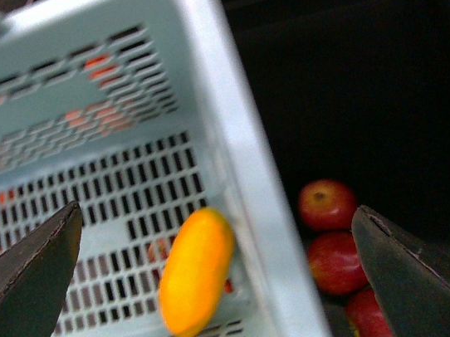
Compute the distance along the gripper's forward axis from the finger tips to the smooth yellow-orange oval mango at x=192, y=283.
10.9 centimetres
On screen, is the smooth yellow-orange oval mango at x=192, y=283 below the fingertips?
Yes
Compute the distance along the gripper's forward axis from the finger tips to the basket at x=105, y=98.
18.6 centimetres
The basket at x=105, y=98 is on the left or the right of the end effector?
Left
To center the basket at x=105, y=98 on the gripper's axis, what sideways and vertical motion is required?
Left by 8.1 centimetres / down by 3.9 centimetres
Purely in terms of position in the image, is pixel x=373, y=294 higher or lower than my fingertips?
Lower
